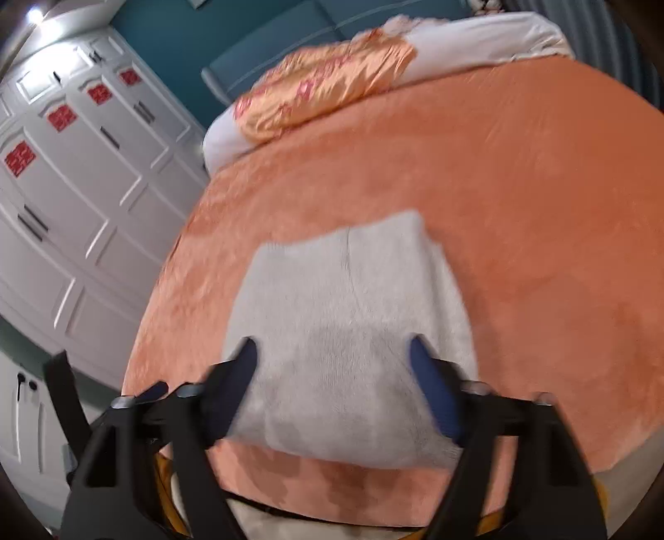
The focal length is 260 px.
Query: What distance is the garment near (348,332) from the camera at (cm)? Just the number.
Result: 20.5
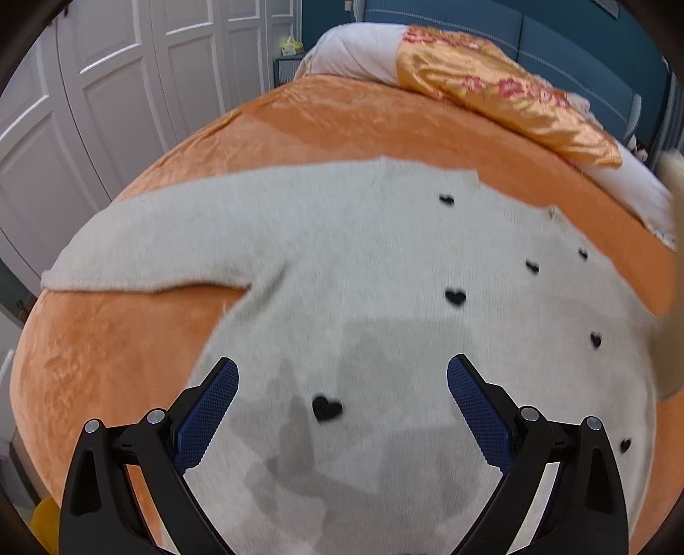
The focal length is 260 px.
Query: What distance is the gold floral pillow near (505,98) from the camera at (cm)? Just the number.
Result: 48.7
